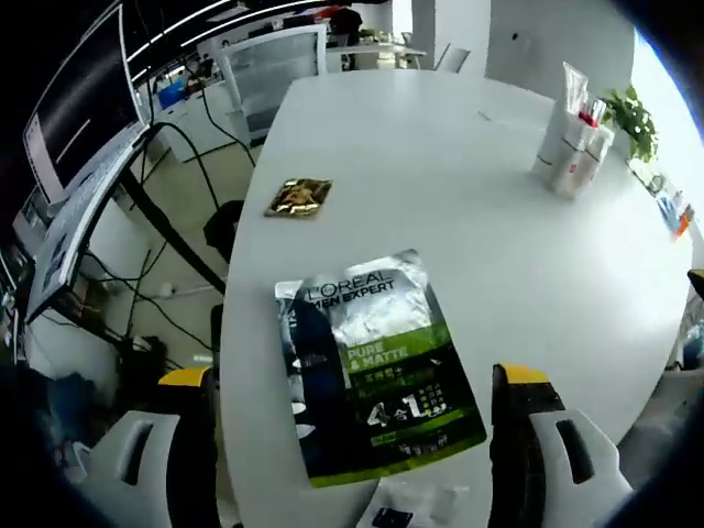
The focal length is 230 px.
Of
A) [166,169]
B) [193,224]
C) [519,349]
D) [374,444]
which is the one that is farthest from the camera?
[166,169]

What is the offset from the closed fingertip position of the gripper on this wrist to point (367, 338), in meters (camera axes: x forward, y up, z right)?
(0.030, 0.000, 0.010)

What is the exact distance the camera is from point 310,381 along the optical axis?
0.139 meters

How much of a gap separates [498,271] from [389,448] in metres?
0.162

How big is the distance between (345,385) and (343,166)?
0.237 metres

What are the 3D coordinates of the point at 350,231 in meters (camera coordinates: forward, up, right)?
(0.209, 0.029, -0.006)

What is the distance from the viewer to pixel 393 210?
21.9 cm

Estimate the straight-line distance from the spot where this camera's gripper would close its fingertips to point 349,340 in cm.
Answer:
2.9

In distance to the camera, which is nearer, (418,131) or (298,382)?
(298,382)

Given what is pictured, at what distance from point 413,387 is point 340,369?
0.049 metres

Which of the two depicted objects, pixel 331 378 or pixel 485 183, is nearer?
pixel 331 378

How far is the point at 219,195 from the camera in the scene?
4.837 ft

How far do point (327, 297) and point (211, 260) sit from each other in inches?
50.39

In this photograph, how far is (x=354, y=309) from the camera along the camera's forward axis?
0.547 feet

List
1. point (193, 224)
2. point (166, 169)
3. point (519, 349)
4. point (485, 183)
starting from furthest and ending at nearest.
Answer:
point (166, 169) → point (193, 224) → point (485, 183) → point (519, 349)

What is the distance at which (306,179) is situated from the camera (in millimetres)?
257

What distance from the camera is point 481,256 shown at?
0.602ft

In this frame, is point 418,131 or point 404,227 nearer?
point 404,227

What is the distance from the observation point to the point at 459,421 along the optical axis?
0.114 metres

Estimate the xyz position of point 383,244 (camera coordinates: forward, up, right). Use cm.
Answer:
(19.8, 1.6, 2.3)

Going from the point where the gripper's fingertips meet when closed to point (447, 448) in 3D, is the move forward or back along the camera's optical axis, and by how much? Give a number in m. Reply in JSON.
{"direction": "back", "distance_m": 0.019}

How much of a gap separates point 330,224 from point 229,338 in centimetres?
13.5

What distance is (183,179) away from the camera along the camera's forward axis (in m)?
1.722

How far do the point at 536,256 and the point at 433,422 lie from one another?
0.176m

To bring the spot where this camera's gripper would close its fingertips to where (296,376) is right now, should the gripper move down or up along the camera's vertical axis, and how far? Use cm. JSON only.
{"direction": "down", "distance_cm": 2.6}

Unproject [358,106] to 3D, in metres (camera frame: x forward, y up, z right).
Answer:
(0.398, 0.321, 0.003)

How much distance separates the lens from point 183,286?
1.092m
